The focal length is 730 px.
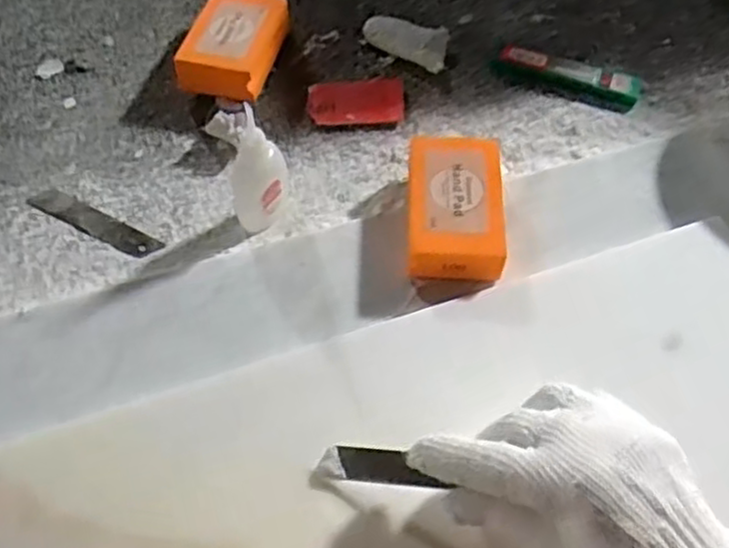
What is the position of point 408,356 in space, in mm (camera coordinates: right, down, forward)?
(26, 48, 429)

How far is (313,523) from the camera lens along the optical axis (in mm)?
379

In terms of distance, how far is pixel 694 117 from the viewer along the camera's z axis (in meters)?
0.550

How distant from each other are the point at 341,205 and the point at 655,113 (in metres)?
0.254

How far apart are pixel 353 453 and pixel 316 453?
2.1cm

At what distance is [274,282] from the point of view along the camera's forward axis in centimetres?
46.1

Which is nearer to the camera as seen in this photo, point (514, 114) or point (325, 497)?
point (325, 497)

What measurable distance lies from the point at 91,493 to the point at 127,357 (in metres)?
0.085

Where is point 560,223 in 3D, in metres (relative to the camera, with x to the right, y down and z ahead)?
(0.131, -0.034, 0.489)

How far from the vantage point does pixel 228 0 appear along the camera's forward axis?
22.16 inches

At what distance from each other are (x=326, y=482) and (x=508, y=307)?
154mm

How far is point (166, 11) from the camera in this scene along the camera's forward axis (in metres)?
0.602

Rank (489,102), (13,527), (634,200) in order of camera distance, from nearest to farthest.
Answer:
(13,527)
(634,200)
(489,102)

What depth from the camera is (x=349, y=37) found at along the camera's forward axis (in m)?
0.587

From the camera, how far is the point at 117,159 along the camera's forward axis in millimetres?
521

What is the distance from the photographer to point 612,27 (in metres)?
0.605

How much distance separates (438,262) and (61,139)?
292mm

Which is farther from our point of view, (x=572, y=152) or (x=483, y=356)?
(x=572, y=152)

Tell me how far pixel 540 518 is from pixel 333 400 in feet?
0.438

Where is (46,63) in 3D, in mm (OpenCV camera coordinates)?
(-247, -163, 566)

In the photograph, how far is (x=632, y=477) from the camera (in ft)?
1.026

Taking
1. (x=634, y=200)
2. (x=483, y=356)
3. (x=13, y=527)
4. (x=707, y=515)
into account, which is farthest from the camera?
(x=634, y=200)
